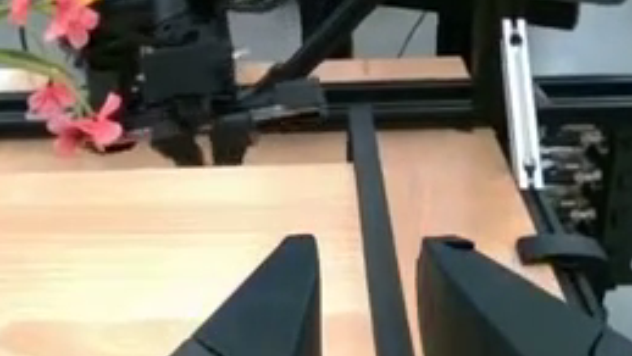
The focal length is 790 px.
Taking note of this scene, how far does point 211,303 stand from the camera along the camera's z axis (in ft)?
1.001

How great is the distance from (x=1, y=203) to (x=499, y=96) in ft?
1.555

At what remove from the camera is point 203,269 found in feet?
1.061

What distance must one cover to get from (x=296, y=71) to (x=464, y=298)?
2.143 ft

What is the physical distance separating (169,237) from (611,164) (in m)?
0.537

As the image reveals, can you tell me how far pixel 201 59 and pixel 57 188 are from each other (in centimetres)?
16.1

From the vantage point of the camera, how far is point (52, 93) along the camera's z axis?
0.476 metres

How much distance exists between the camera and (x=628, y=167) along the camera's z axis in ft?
2.480

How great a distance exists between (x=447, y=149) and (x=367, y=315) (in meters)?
0.433

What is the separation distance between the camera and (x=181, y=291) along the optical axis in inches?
12.26

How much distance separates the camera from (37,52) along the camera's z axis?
1.512ft

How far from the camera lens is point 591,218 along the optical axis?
0.790 m

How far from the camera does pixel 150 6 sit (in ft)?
1.645

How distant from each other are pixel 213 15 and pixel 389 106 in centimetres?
28.0

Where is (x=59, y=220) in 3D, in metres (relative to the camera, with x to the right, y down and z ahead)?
(-0.117, 0.019, 0.358)

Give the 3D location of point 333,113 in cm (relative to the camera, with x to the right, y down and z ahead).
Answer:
(1.5, -6.1, 73.8)

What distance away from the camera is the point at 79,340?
289mm

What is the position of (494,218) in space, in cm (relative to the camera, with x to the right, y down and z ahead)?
(13.6, 3.0, 61.6)
